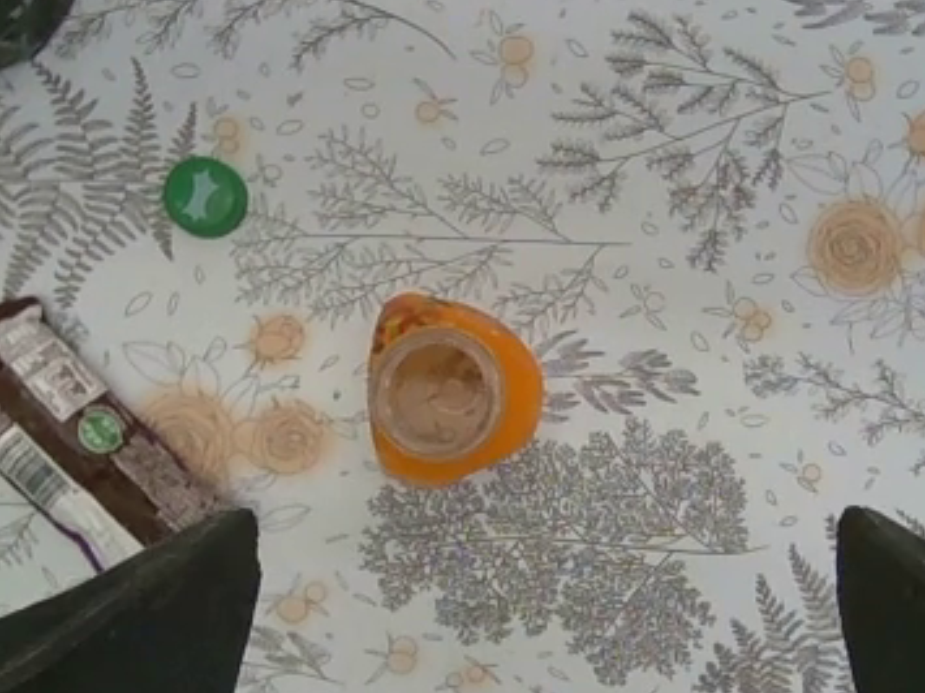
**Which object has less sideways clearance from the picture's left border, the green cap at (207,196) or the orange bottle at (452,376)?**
The green cap

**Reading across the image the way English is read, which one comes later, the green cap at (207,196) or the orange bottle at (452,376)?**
The orange bottle

